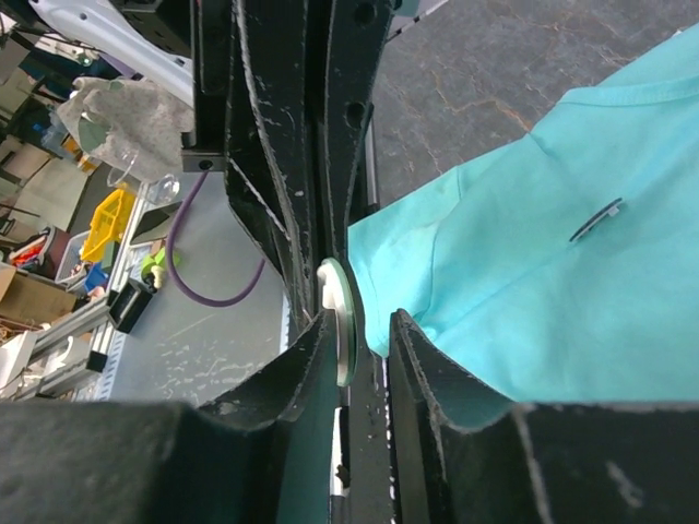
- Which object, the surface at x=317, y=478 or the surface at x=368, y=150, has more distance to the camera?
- The surface at x=368, y=150
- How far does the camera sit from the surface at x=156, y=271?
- Roughly 727 millimeters
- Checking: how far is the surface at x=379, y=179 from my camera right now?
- Roughly 518 millimeters
